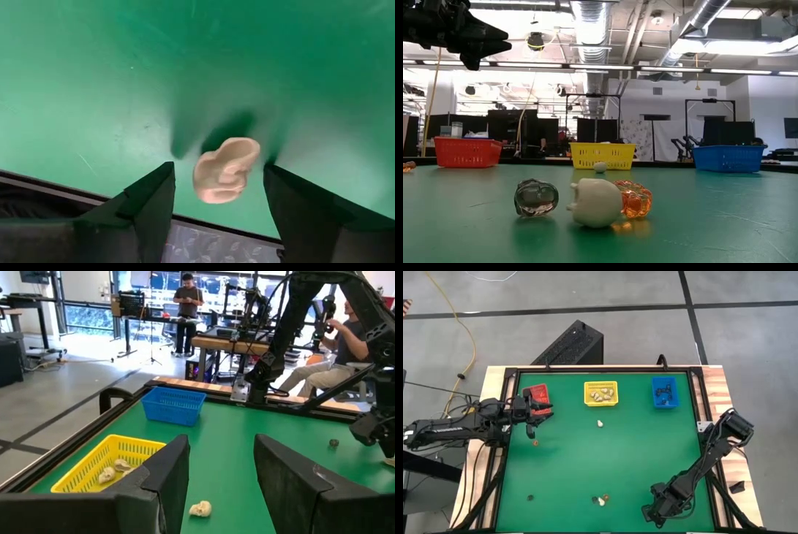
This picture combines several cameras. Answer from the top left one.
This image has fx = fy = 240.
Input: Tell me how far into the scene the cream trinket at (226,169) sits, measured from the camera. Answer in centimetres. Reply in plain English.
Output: Around 9.1 centimetres.
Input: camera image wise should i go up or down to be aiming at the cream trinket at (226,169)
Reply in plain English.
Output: It has to go up to point at the cream trinket at (226,169).
